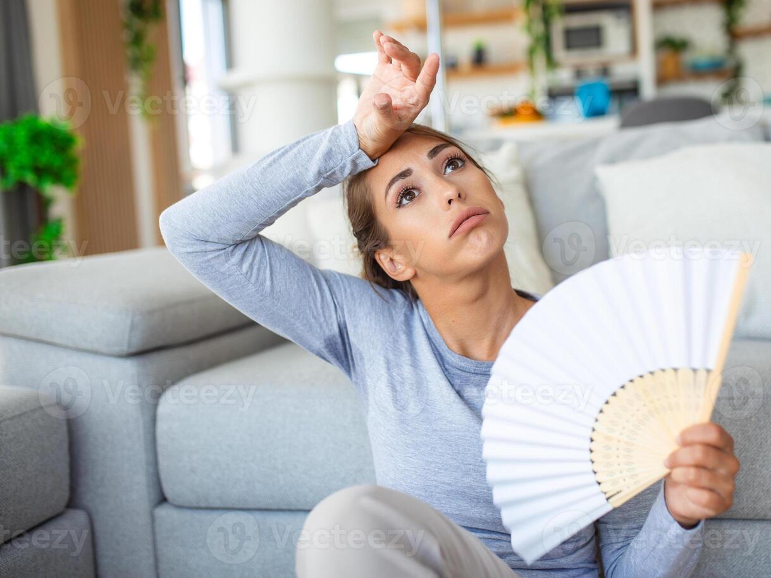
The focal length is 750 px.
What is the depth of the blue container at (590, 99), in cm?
608.2
